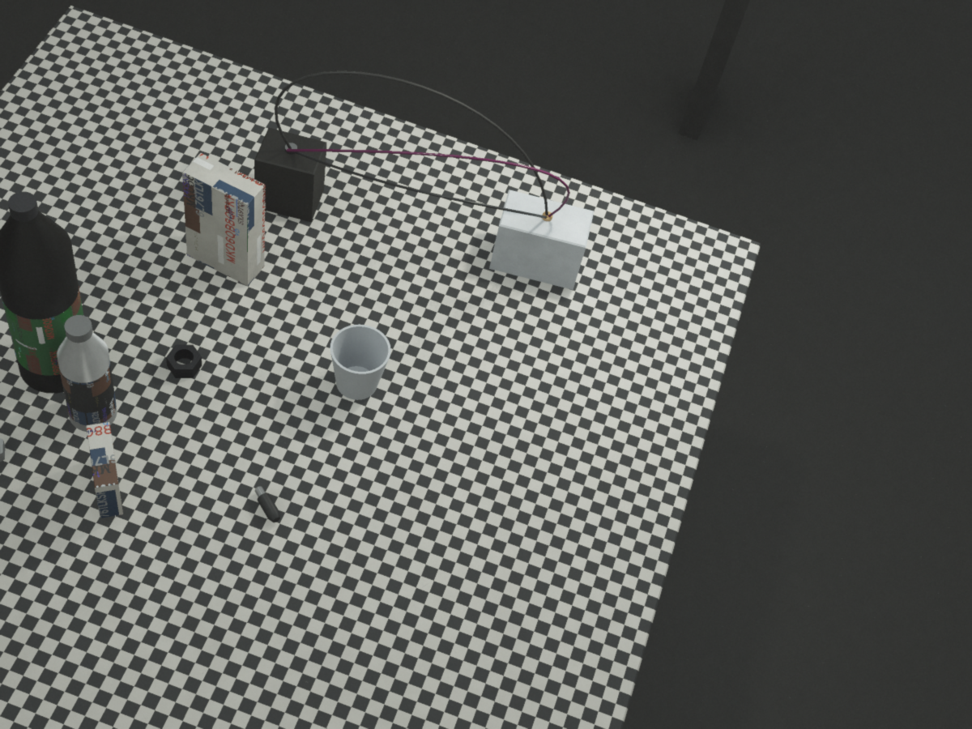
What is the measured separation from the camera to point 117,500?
1620mm

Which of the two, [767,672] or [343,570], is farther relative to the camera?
[767,672]

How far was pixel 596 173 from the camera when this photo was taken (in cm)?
293.4

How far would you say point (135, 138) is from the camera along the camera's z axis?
199.3 cm

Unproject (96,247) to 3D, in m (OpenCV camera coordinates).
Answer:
(-0.527, -0.159, 1.871)

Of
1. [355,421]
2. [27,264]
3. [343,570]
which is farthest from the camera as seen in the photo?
[355,421]

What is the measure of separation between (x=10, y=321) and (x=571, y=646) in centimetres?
76.6

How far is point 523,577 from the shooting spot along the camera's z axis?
167.6cm

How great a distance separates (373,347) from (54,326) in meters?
0.395

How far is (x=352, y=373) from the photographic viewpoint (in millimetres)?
1722

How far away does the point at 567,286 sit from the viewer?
1938 mm

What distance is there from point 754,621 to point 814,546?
0.201m

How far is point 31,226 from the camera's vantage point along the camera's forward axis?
151.8 centimetres

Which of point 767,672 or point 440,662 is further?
point 767,672

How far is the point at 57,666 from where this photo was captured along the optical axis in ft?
5.030

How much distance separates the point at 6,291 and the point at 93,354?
0.119 metres

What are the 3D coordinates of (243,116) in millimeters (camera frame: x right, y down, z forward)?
(-359, -368, 2047)
